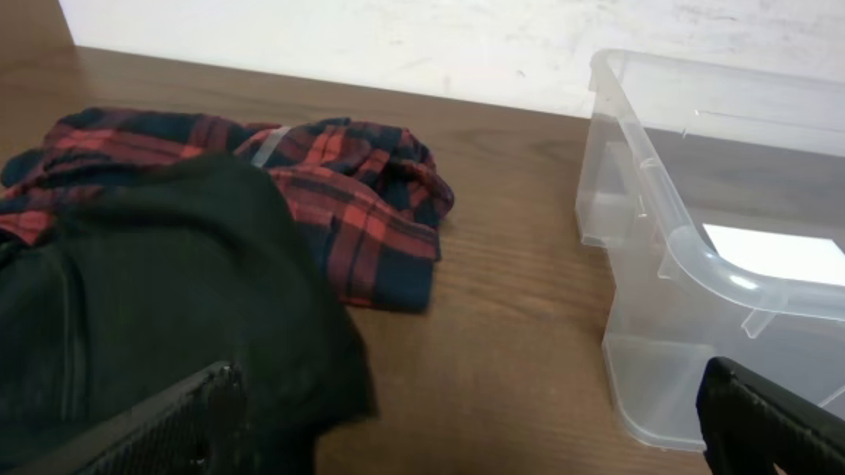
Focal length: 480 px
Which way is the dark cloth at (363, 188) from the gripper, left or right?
Left.
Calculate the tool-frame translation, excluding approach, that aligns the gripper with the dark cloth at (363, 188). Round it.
Left: 7 centimeters, then down: 5 centimeters.
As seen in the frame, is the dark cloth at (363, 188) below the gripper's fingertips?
No.
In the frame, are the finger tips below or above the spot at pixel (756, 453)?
Above.
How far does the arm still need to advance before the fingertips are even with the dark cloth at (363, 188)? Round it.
22 centimeters.
